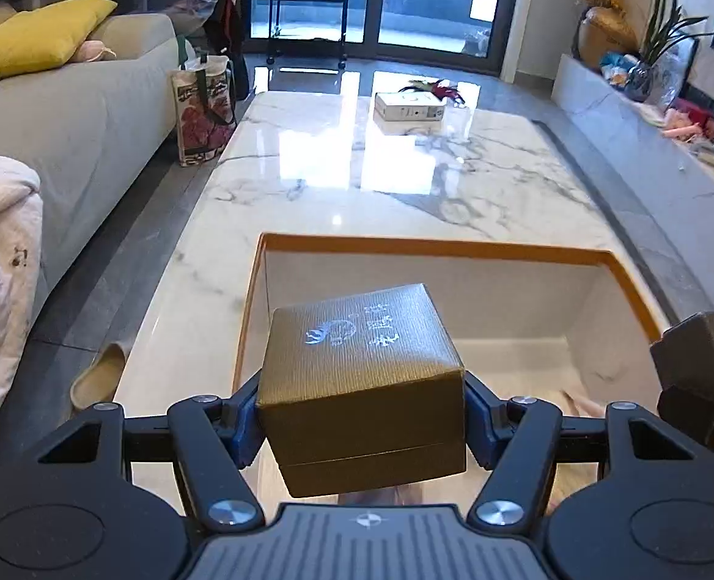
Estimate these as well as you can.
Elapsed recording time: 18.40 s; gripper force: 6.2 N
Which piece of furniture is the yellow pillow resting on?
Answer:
The sofa
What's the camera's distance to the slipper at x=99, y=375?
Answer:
The distance from the camera to the slipper at x=99, y=375 is 763 mm.
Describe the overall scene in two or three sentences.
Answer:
A gripper holds a small golden-brown box above an open, light-coloured container with an orange-brown rim, on a glossy marble table. A pale sofa with a yellow pillow is on the left, and a low marble ledge with plants and assorted items runs along the right. Glass doors at the far end let in bright light.
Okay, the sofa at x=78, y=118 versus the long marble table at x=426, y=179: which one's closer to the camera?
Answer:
The sofa at x=78, y=118 and the long marble table at x=426, y=179 differ in depth, and the closer of them is the long marble table.
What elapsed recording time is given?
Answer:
The elapsed recording time is 18.40 s.
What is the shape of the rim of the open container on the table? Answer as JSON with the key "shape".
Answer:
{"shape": "rectangular"}
